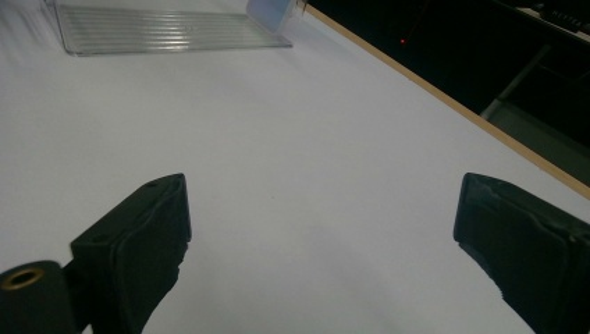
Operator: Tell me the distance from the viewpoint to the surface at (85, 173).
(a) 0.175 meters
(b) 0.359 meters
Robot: a
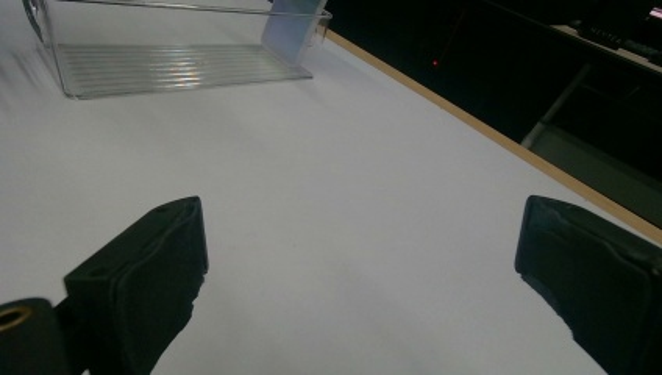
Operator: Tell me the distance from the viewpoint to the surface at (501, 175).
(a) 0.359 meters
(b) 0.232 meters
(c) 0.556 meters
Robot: a
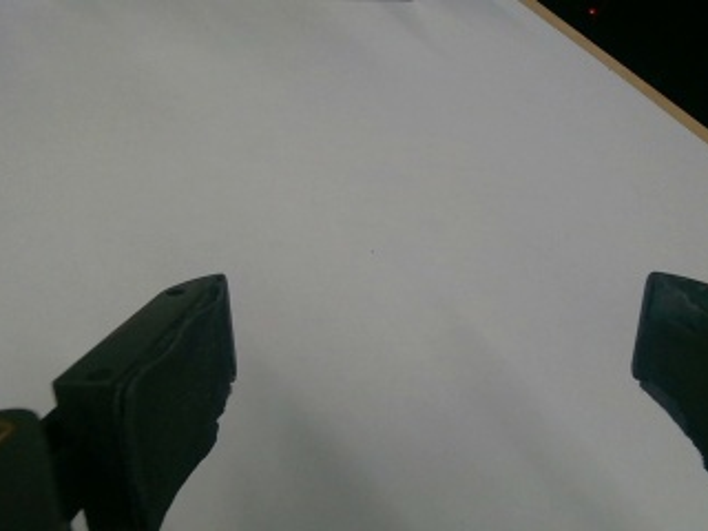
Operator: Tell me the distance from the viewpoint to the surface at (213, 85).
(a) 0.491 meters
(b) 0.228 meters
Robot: b
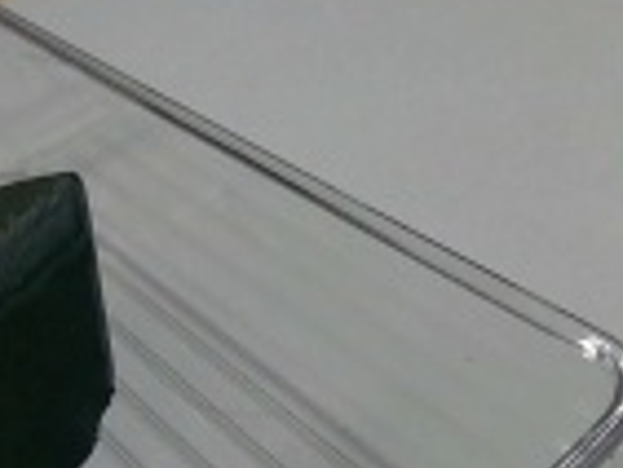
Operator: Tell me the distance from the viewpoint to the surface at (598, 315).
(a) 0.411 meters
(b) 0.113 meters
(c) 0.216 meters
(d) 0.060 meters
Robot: c
